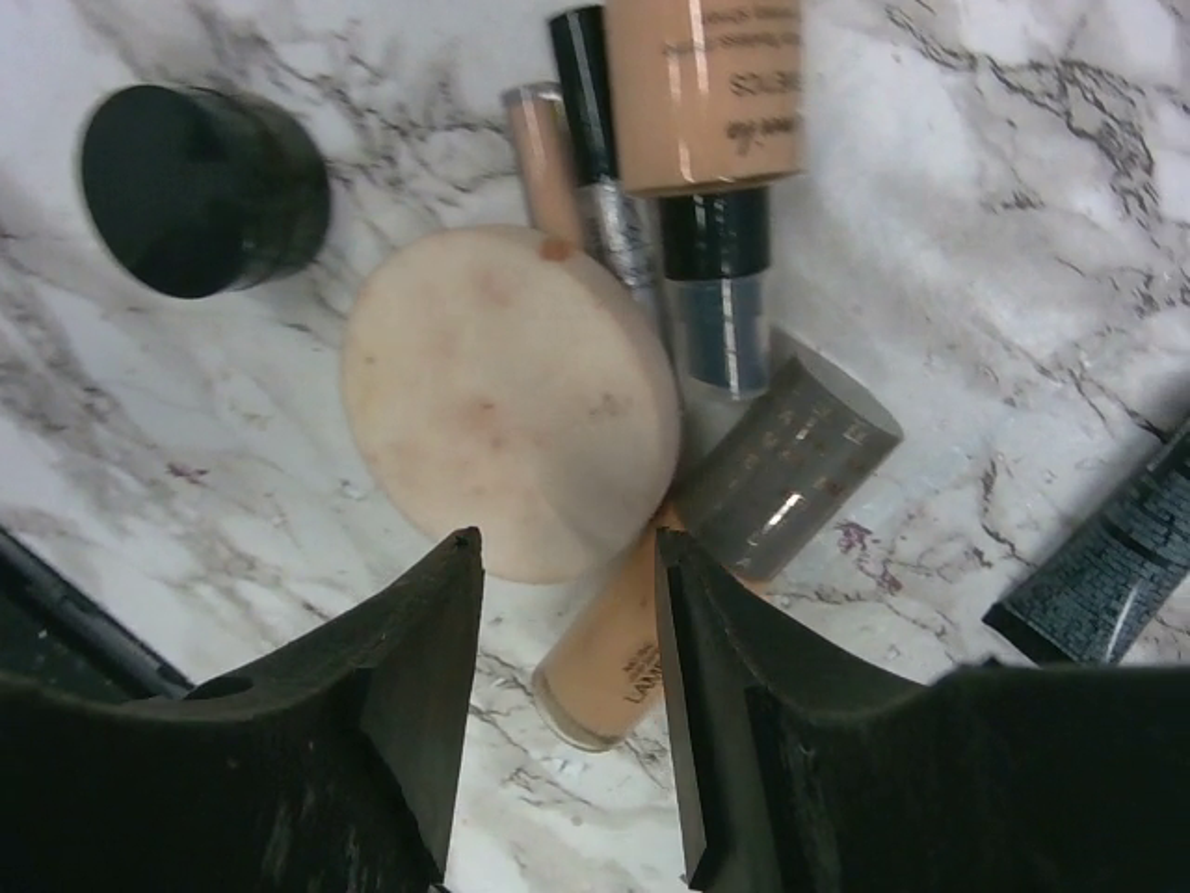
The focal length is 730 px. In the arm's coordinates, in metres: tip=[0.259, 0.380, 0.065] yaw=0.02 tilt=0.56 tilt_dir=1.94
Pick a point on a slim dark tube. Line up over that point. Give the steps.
Slim dark tube: pixel (1081, 613)
Going straight down, the gripper lands at: (594, 506)
Error right in the image ≈ 0.113 m
Error up in the image ≈ -0.025 m
Image right, in the arm's axes = (cos(yaw), sin(yaw)) = (cos(0.02), sin(0.02)) = (1.000, 0.020)
Image up, in the arm's axes = (-sin(yaw), cos(yaw)) = (-0.020, 1.000)
Move = error right · image right + error up · image up = 0.113 · (1.000, 0.020) + (-0.025) · (-0.020, 1.000) = (0.114, -0.023) m
New position = tip + move = (0.259, 0.380) + (0.114, -0.023) = (0.373, 0.357) m
Distance to move = √(0.114² + (-0.023)²) = 0.116 m
Lined up before the move (within 0.02 m)? 0.116 ≥ 0.02, so no
